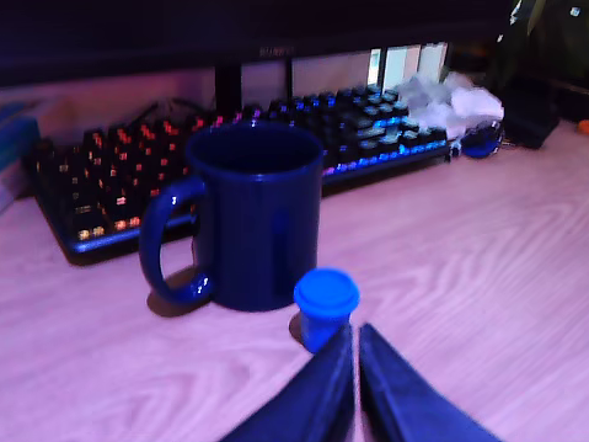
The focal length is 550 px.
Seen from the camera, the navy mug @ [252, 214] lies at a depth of 311 millimetres.
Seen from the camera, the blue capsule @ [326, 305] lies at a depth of 296 millimetres.
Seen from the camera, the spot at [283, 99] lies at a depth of 595 millimetres.
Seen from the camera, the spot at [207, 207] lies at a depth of 320 millimetres.
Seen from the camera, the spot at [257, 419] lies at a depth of 86 millimetres.
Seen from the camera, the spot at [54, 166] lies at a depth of 418 millimetres.
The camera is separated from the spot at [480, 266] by 397 millimetres.
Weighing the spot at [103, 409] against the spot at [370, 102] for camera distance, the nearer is the spot at [103, 409].
